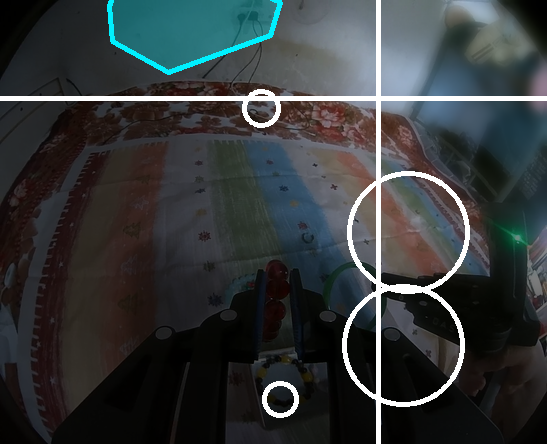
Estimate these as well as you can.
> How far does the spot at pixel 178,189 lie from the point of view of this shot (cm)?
40.7 centimetres
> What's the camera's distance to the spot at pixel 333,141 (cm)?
77.9 centimetres
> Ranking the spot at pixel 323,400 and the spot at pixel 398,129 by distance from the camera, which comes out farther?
The spot at pixel 398,129
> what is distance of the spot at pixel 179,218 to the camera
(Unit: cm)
36.1 centimetres
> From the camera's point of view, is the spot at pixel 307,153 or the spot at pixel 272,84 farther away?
The spot at pixel 272,84
